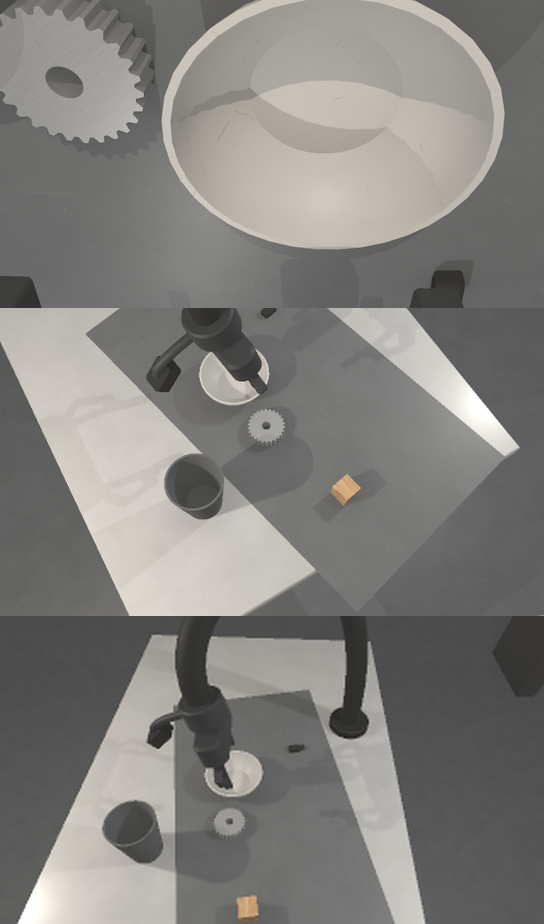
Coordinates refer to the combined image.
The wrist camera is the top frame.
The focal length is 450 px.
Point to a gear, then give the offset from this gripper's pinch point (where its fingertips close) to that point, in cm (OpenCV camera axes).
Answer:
(81,51), offset (-5.6, -7.3, 4.7)

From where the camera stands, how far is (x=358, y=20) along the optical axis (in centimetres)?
15.2

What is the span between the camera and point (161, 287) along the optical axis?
294 mm

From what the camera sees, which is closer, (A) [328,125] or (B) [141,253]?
(A) [328,125]

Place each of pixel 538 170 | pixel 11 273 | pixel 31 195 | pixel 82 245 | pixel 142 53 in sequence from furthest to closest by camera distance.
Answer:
pixel 11 273 → pixel 82 245 → pixel 31 195 → pixel 538 170 → pixel 142 53

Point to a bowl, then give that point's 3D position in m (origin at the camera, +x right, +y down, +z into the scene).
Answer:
(332, 120), at (0.025, -0.014, 0.185)

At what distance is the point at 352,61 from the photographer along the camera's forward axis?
16.6cm

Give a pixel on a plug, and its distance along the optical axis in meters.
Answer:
(449, 281), 0.250 meters

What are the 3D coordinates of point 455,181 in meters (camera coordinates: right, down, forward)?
(0.069, 0.010, 0.167)

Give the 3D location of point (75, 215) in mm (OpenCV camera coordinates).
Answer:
(-110, 35, 249)

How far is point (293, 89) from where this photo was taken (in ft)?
0.579

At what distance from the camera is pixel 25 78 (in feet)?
0.554

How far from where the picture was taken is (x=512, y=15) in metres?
0.154

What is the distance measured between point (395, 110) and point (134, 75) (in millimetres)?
102

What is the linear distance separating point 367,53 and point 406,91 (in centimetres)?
2.3

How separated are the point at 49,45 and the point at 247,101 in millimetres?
75

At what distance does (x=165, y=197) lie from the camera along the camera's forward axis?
0.233 meters

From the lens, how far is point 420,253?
247 mm

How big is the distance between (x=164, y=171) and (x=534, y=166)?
17.1 cm

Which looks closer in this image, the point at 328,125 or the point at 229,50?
the point at 229,50
